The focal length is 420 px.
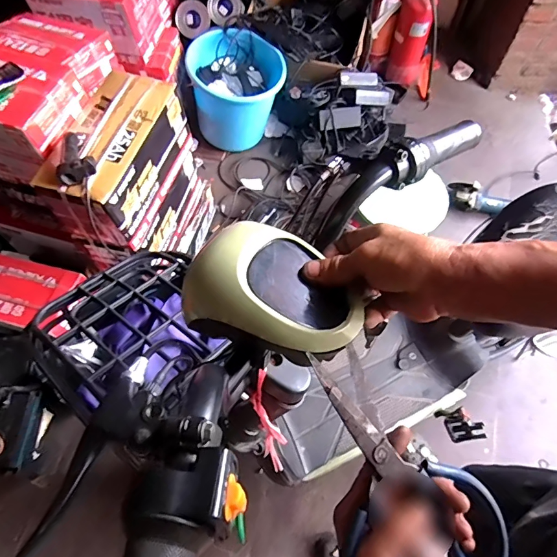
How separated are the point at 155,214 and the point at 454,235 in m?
1.07

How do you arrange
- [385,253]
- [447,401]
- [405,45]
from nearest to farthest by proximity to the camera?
[385,253] → [447,401] → [405,45]

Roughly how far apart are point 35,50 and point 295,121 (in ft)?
2.94

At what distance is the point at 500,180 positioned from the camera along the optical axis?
1.57 meters

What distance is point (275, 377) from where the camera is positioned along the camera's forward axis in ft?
1.44

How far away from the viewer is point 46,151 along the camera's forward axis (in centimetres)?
95.3

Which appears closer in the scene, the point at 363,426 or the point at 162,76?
the point at 363,426

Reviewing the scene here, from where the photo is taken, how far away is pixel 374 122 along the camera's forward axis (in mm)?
1516

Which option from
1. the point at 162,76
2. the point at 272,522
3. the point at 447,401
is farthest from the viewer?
the point at 162,76

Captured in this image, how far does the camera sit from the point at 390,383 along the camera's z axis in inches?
38.27

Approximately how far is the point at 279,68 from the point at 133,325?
1.19 meters

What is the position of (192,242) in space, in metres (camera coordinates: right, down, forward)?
(-0.277, -0.115, 1.347)

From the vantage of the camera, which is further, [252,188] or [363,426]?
[252,188]

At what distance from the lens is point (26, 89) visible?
903 millimetres

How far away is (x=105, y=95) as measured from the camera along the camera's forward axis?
1027 millimetres

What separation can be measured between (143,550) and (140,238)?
0.96 metres

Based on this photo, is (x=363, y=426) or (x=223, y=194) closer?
(x=363, y=426)

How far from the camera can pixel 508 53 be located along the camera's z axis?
1.61 meters

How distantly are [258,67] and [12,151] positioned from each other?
3.040 feet

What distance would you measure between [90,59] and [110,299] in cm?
76.4

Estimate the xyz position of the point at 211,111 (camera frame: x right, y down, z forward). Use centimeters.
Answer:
(-23.3, -58.1, 146.2)

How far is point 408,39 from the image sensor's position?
1.60 meters

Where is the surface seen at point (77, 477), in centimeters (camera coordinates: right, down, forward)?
(-10.3, 10.2, 21.7)
